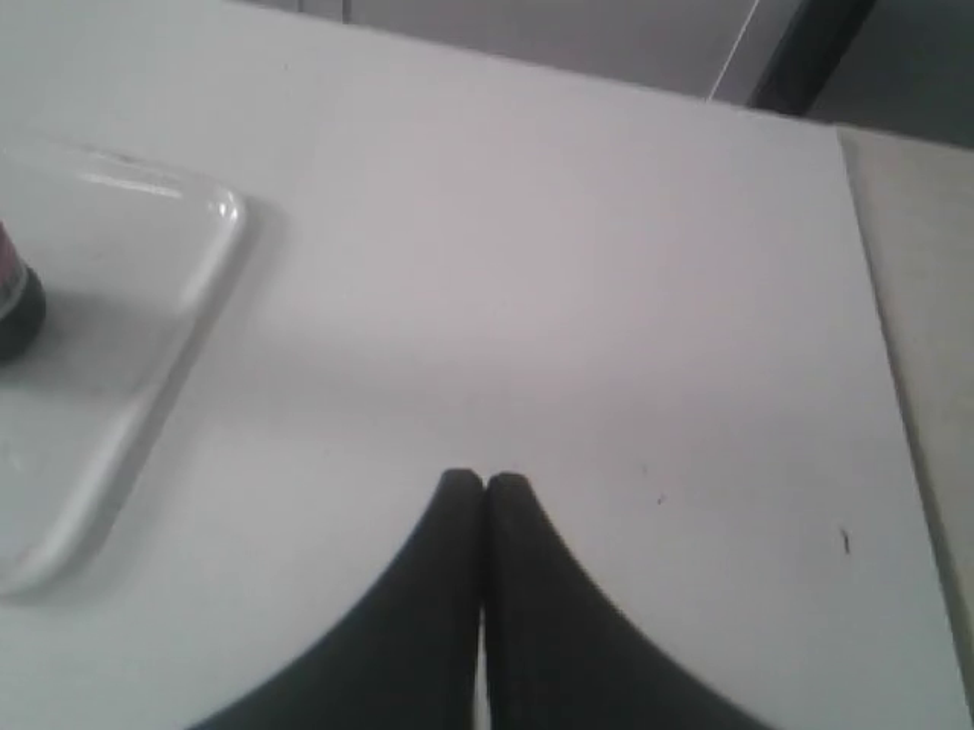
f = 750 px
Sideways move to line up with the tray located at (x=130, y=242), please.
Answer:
left by 21.4 centimetres
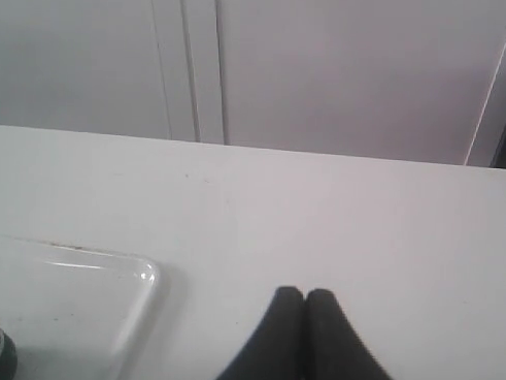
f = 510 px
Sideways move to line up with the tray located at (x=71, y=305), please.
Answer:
left by 20.0 centimetres
